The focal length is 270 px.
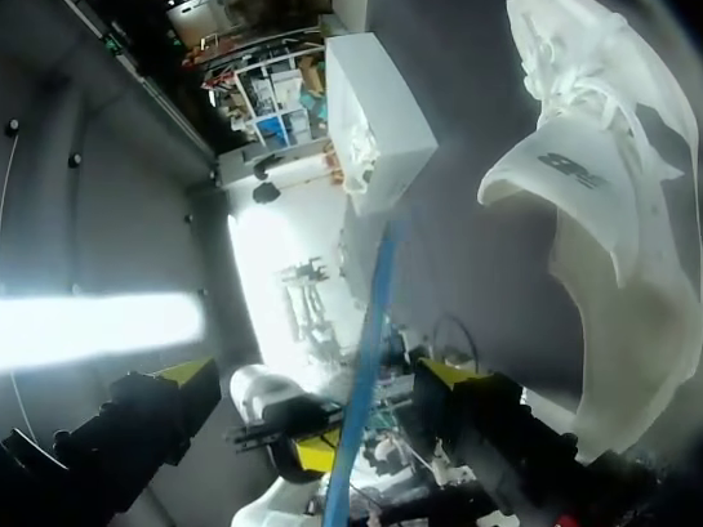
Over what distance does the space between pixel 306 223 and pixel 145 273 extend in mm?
2932

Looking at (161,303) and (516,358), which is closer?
(516,358)

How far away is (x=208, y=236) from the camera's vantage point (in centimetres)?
447.7

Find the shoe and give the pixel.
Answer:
[621, 210]

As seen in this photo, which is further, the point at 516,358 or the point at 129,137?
the point at 129,137

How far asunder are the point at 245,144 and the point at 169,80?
2163 millimetres

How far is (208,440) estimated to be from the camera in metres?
2.494

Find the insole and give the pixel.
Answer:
(363,365)

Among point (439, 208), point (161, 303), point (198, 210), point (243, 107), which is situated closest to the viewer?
point (439, 208)

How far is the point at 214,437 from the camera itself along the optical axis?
2663mm

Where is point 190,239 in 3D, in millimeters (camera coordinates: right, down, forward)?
(-2682, -419, 3984)

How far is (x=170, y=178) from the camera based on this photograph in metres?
3.515

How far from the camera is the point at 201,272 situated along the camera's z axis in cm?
419.1

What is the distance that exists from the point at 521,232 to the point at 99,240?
10.104 ft

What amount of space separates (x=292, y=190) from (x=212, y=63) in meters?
2.823

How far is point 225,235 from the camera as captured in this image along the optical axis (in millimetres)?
4551

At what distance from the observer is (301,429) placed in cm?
22.0

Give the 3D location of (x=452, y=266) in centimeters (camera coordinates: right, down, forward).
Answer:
(18.7, 0.5, 48.1)

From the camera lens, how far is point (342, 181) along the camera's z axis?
4.999 meters
